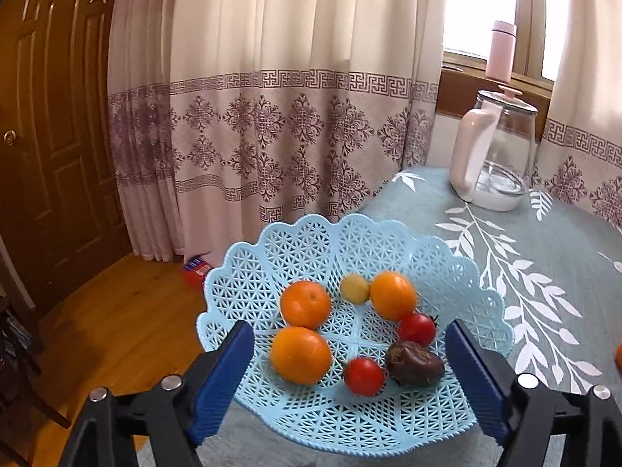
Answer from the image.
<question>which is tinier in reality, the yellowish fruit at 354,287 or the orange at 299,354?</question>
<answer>The yellowish fruit.</answer>
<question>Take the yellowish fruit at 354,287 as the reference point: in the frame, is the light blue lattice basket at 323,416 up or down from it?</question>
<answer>Down.</answer>
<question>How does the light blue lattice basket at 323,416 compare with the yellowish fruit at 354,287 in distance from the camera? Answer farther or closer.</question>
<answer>Closer.</answer>
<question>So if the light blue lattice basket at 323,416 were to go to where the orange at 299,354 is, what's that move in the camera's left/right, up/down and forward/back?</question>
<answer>Left 0.015 m / up 0.036 m / forward 0.018 m.</answer>
